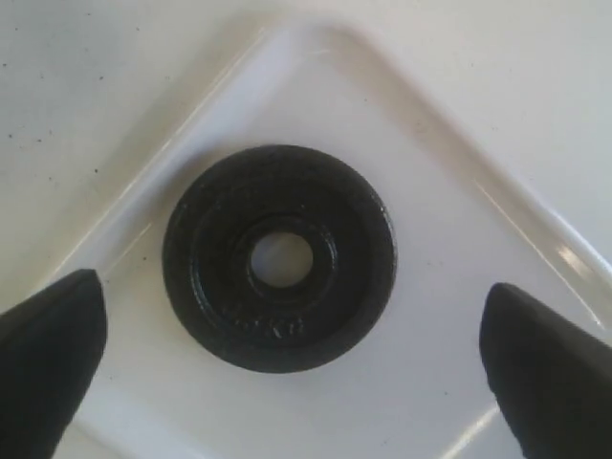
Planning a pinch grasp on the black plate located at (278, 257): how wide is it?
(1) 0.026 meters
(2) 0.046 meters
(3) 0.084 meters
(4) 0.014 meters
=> 3
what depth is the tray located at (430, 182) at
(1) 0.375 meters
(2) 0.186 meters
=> 2
